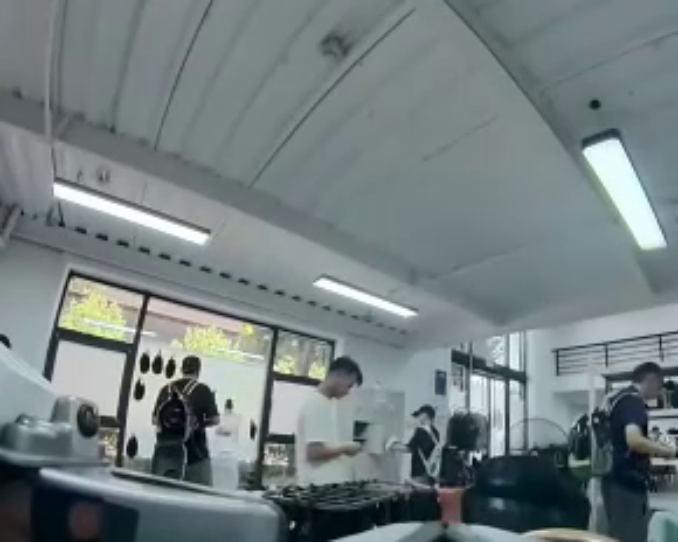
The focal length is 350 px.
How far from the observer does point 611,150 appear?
1361mm

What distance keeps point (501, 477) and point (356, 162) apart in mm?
2070

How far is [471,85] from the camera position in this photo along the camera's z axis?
170.7 cm

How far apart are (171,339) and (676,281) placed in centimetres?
575.0

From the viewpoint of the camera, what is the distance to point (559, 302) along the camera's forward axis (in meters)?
3.611

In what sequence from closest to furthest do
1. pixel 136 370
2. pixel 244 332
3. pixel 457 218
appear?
pixel 457 218, pixel 136 370, pixel 244 332

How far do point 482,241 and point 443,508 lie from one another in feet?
7.260

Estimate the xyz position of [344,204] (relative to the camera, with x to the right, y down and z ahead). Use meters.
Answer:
(0.037, -0.518, 2.858)

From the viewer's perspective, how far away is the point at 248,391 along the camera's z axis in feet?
15.040

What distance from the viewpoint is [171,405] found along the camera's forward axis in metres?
3.193

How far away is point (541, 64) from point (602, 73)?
312 millimetres

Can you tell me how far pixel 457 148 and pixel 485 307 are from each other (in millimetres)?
2548

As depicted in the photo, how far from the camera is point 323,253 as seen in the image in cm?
348.7

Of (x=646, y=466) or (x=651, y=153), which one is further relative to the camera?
(x=651, y=153)

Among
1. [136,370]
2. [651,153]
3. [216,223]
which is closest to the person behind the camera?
[651,153]

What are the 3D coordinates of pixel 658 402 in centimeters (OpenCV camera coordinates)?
(269.2, 103.0, 205.1)

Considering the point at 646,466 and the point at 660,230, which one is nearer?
the point at 646,466

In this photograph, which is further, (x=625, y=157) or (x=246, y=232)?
(x=246, y=232)

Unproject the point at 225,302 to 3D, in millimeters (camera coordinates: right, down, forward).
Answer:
(-1445, 368, 4651)

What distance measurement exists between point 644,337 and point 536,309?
512.7cm

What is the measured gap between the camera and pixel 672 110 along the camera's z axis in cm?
135.7

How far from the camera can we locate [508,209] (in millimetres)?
2476

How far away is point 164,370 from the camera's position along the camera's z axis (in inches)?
163.36
